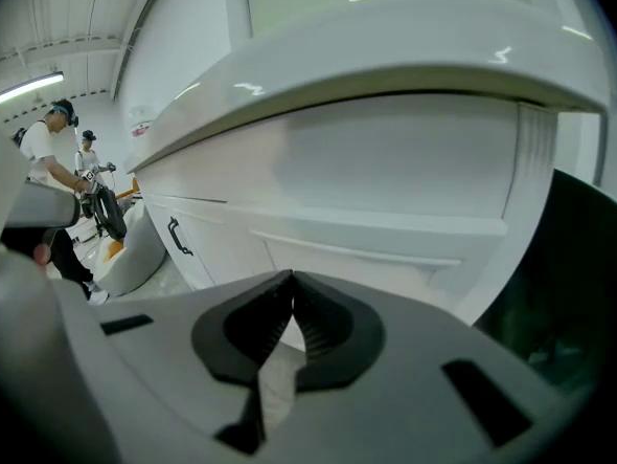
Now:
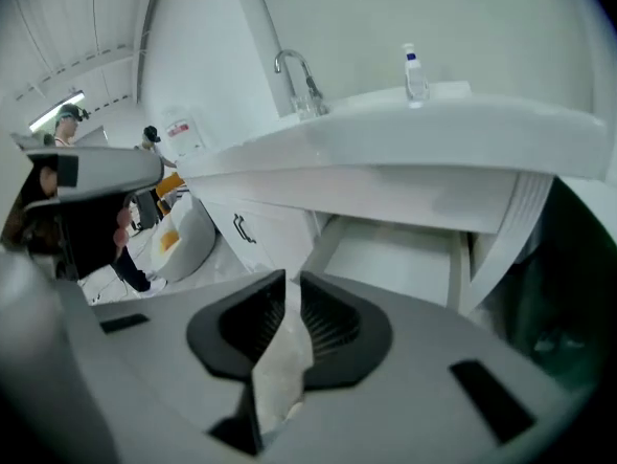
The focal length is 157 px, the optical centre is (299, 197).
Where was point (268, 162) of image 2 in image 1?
[179, 125]
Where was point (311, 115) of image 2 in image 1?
hidden
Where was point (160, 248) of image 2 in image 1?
[105, 257]
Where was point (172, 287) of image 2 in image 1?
[115, 301]
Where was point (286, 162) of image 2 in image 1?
[193, 119]
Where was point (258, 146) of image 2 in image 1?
[172, 104]
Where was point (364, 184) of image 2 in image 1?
[293, 151]
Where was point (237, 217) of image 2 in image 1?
[173, 221]
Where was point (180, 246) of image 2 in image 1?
[122, 258]
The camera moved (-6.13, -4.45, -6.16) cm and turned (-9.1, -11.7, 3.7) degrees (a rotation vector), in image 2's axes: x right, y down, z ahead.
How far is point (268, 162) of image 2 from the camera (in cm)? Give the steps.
In image 1: (179, 125)
Lens distortion: too large to triangulate
Depth by eye ≈ 20.6 cm
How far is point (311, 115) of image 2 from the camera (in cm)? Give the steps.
In image 1: hidden, so can't triangulate
Depth by eye ≈ 57.5 cm
